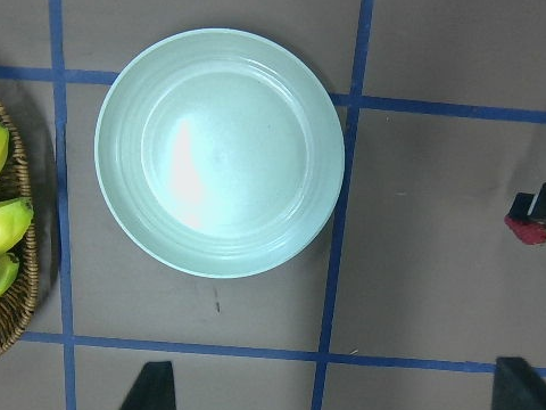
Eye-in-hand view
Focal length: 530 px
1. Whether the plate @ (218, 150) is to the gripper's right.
No.
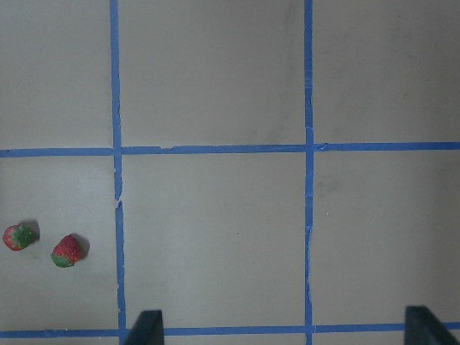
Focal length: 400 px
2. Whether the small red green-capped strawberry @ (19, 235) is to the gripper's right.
No.
